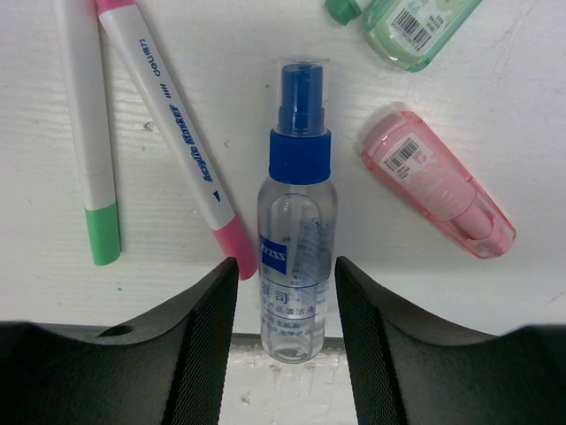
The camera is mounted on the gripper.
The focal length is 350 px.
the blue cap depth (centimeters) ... 11.9
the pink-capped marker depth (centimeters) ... 12.9
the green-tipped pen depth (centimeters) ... 12.9
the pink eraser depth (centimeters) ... 13.8
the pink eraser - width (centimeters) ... 2.5
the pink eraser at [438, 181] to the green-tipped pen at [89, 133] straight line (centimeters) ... 13.5
